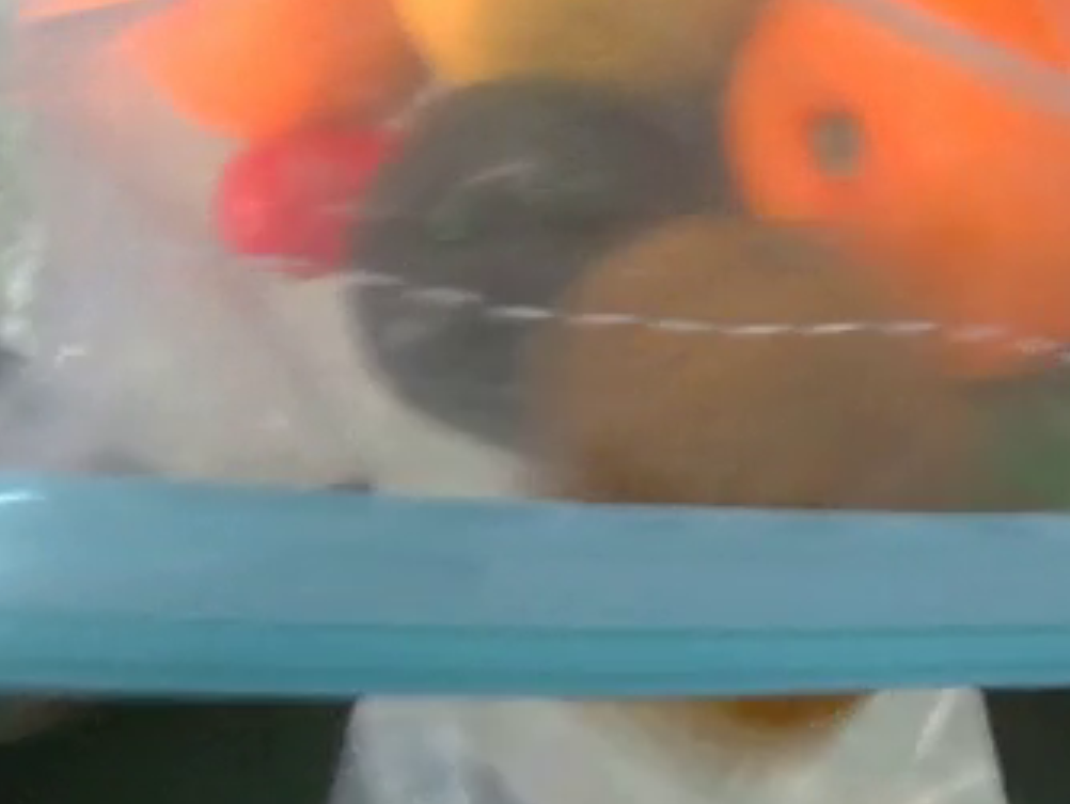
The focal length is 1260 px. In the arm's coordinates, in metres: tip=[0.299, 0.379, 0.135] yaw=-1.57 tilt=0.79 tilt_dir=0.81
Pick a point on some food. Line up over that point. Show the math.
Food: pixel (1010, 216)
Going straight down, the gripper lands at: (1055, 283)
Error right in the picture: about 0.011 m (as if seen from straight overhead; perspective puts the point's pixel left of the landing spot)
Error up in the picture: about 0.025 m
Picture right, in the arm's axes = (cos(yaw), sin(yaw)) = (cos(-1.57), sin(-1.57)) = (0.001, -1.000)
Picture up, in the arm's axes = (-sin(yaw), cos(yaw)) = (1.000, 0.001)
Move = error right * picture right + error up * picture up = 0.011 * (0.001, -1.000) + 0.025 * (1.000, 0.001) = (0.025, -0.011) m
Target = tip + move = (0.299, 0.379) + (0.025, -0.011) = (0.324, 0.368) m
Distance to move = sqrt(0.025^2 + (-0.011)^2) = 0.027 m
Lined up before the move (within 0.02 m)? 0.027 >= 0.02, so no
